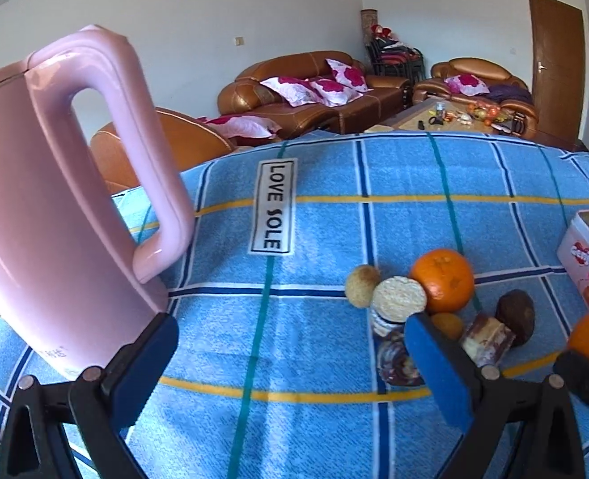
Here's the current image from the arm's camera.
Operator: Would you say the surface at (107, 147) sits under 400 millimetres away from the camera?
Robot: No.
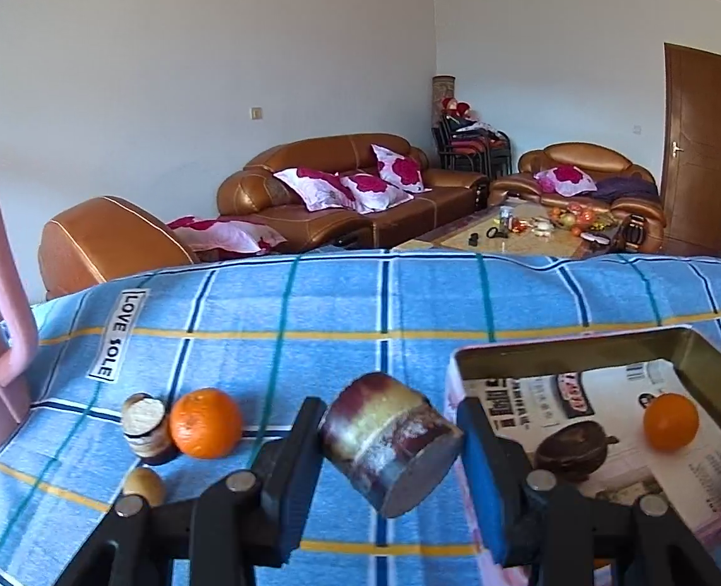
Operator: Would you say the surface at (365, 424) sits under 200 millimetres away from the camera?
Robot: Yes.
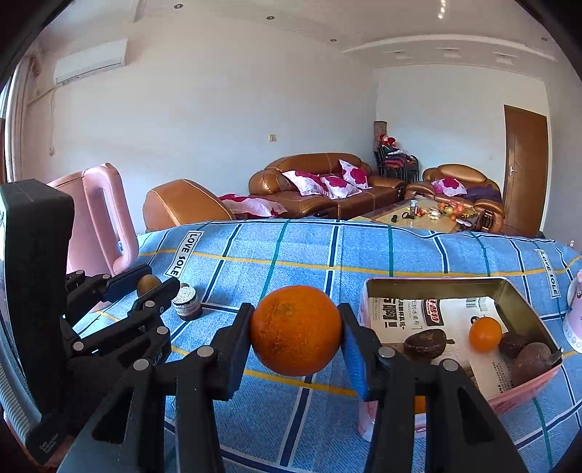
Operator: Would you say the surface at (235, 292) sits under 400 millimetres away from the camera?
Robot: Yes.
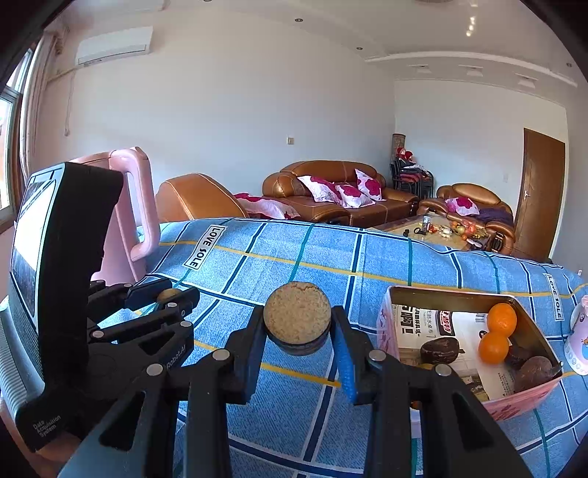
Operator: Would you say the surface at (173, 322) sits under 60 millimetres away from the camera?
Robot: No.
